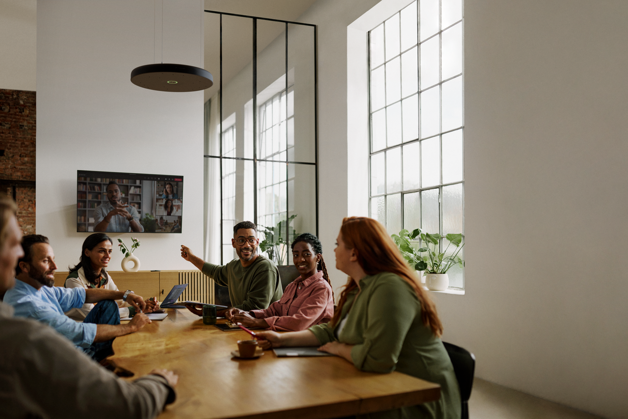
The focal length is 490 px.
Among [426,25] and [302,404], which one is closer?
[302,404]

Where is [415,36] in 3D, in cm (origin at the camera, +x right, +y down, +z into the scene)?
(117, -200, 562)

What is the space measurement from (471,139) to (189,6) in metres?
4.13

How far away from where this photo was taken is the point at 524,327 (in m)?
3.75

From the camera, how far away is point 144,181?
19.4 ft

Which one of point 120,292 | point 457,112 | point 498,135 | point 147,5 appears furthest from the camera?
point 147,5

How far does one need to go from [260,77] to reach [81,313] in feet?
16.7

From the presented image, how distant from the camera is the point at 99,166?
227 inches

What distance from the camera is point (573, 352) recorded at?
3.35m

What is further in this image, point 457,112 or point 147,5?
point 147,5

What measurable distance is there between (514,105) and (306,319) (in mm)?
2538

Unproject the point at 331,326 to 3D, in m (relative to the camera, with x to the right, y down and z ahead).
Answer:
(0.08, 0.51, 2.14)

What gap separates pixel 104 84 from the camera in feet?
19.3

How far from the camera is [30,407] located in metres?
1.03

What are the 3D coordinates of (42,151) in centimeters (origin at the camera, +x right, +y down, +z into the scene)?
(-309, -66, 556)

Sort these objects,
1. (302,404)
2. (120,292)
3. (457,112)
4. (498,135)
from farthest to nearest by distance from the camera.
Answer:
(457,112)
(498,135)
(120,292)
(302,404)

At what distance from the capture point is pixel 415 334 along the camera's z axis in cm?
175

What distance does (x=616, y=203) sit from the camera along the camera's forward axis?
310cm

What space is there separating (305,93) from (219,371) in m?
5.97

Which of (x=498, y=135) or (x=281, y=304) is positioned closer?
(x=281, y=304)

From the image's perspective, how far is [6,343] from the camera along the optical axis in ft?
3.35

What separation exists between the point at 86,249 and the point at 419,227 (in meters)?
3.43

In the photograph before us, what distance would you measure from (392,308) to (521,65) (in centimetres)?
300
